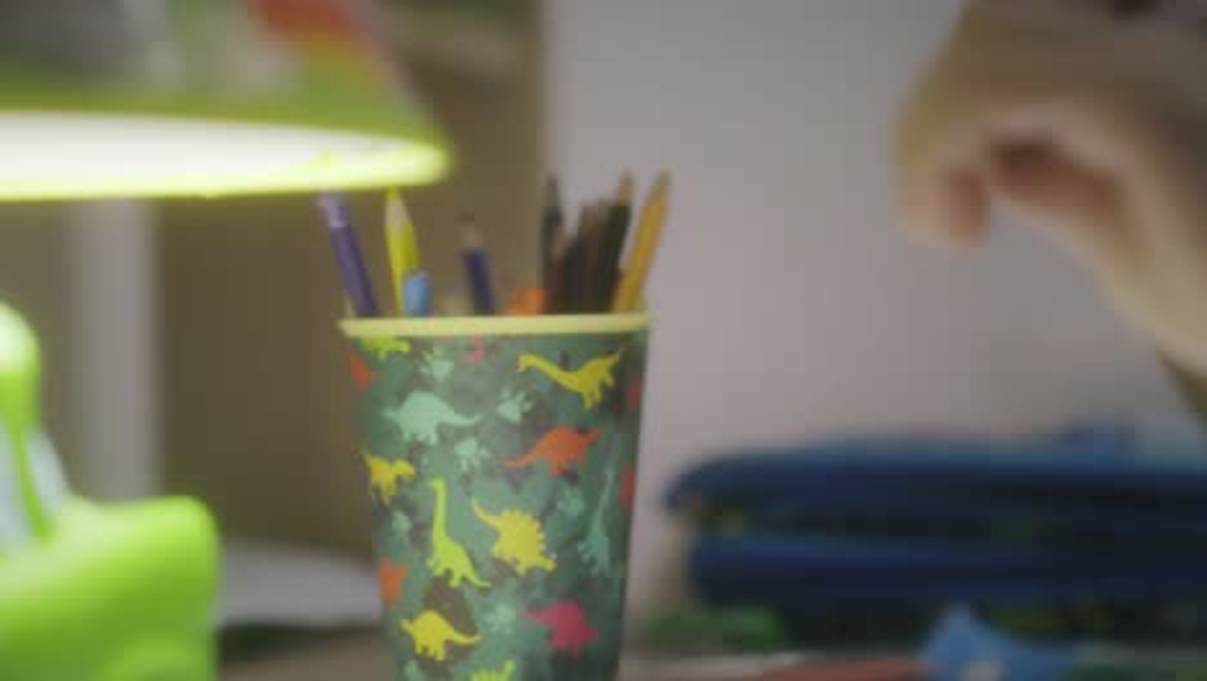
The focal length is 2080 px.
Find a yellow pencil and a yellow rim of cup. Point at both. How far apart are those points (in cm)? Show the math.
Yellow pencil: at (643, 246), depth ≈ 59.3 cm
Yellow rim of cup: at (493, 326), depth ≈ 55.7 cm
Gap in the image plane ≈ 4.7 cm
Depth gap = 59.3 − 55.7 = 3.6 cm
Distance = √(gap in the image plane² + depth gap²) = √(4.7² + 3.6²) = 5.9 cm
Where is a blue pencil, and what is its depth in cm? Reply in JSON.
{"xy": [349, 254], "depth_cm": 57.8}
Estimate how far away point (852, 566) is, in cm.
75.7
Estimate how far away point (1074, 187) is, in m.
0.639
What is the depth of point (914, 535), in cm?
76.4
